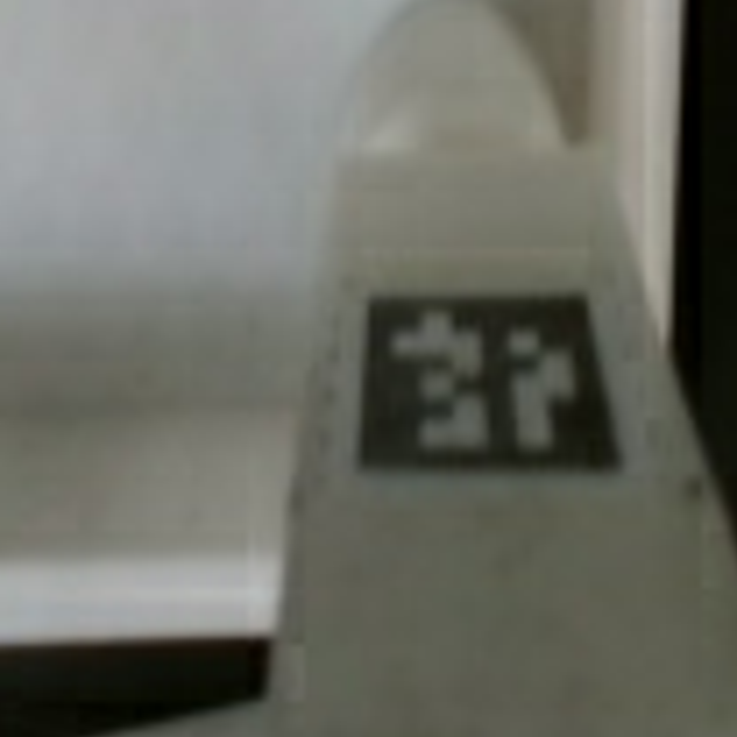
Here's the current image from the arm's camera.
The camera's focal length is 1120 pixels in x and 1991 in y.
Operator: what is distance of the point at (x=690, y=173) to the camera
A rough figure will do.
Robot: 16cm
Operator: what is distance of the point at (x=350, y=329) to the camera
A rough figure will do.
Robot: 10cm
Operator: what is distance of the point at (x=116, y=407) to the camera
A rough figure will do.
Robot: 17cm
